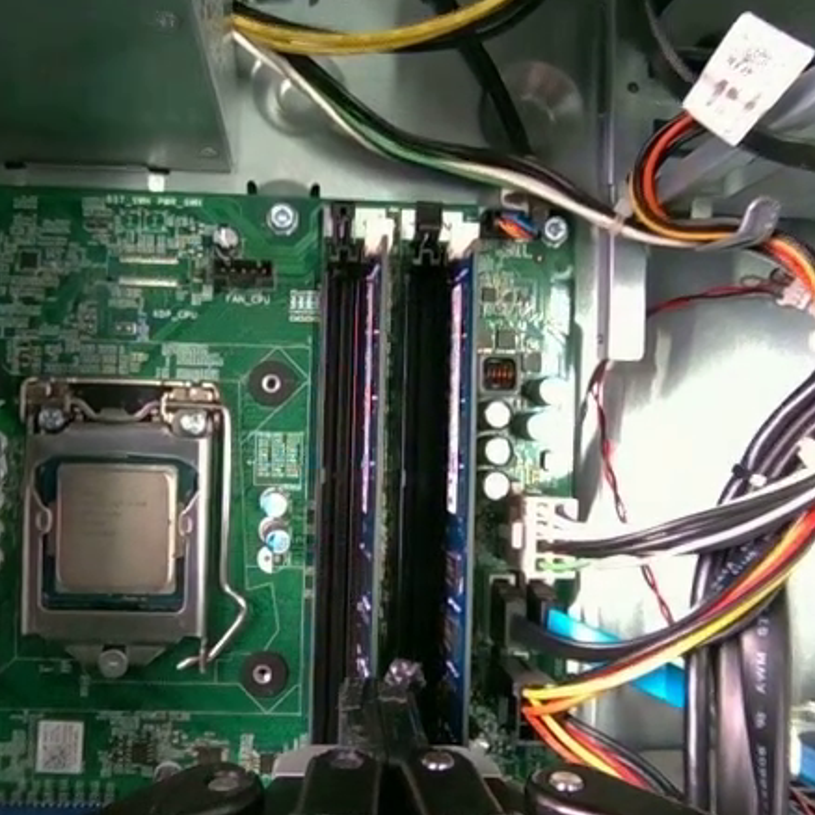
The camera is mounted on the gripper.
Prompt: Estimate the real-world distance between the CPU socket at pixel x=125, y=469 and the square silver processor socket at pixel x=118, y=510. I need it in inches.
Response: about 0.4 inches

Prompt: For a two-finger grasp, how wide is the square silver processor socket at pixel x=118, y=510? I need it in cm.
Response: about 3.0 centimetres

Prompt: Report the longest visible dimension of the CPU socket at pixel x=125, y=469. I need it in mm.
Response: about 72 millimetres

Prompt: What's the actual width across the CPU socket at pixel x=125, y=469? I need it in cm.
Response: about 4.9 centimetres

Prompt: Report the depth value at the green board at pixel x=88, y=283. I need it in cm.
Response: about 19.1 centimetres

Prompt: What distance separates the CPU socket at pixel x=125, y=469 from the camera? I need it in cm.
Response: about 18.5 centimetres

